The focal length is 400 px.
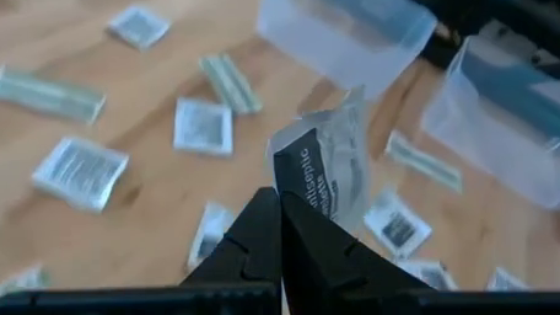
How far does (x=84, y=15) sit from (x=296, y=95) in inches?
9.44

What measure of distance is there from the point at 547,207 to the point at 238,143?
358 millimetres

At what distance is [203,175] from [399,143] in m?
0.233

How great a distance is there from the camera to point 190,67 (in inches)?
15.82

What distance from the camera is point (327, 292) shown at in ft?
0.217

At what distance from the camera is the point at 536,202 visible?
1.540ft

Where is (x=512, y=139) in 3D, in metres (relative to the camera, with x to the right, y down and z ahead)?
(0.245, -0.019, 0.439)

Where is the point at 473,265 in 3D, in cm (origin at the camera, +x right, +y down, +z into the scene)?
(17.0, 9.5, 37.1)

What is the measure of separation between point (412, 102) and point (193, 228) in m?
0.346

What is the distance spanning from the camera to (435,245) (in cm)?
36.9

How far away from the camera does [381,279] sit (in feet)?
0.210

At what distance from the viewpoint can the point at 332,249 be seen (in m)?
0.074

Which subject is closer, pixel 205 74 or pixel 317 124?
pixel 317 124

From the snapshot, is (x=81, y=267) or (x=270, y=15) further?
(x=270, y=15)

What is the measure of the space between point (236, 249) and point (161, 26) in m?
0.407

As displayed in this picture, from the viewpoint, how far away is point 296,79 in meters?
0.456

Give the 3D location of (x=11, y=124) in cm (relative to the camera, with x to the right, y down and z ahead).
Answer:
(-20.2, -2.4, 28.1)

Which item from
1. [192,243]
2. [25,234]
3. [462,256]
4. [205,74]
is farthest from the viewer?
[205,74]

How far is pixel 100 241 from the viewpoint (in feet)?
0.832

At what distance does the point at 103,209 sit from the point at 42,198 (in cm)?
4.1

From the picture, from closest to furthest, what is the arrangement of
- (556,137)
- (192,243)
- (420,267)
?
(192,243) < (420,267) < (556,137)

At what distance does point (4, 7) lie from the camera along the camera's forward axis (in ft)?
1.164

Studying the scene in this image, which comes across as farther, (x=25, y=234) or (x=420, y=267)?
(x=420, y=267)
